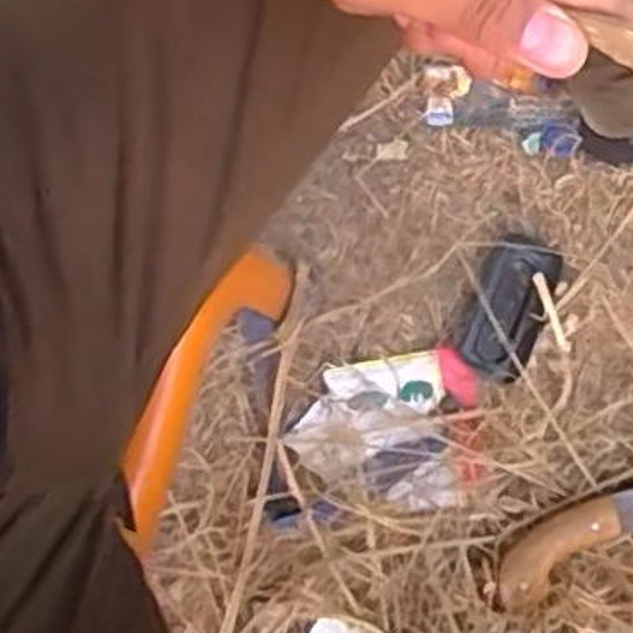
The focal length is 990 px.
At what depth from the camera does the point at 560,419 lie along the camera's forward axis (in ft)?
2.375

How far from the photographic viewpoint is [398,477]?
715mm

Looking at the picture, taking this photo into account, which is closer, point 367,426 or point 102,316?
point 102,316

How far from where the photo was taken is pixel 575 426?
724 millimetres

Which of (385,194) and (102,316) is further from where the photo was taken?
(385,194)

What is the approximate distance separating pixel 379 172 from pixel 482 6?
0.517m

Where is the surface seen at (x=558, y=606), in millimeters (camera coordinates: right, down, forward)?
(165, 195, 685)

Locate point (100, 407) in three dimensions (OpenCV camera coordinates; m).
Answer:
(-0.086, 0.035, 0.417)

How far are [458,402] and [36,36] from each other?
43.0 centimetres

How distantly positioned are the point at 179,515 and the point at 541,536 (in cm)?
25.3

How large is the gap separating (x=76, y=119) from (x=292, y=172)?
94 mm

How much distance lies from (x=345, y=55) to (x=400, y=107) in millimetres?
384

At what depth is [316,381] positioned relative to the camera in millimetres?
749

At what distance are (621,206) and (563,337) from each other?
0.122 m

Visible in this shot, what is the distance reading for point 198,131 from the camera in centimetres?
40.5

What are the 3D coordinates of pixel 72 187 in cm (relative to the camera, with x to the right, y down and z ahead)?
(-9.7, -5.2, 40.4)

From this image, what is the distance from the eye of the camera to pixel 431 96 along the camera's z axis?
2.532 ft

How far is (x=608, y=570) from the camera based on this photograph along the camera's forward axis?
69.5cm

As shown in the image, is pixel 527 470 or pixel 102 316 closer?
pixel 102 316

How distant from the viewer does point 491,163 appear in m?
0.764

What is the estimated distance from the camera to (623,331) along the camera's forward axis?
0.739 m
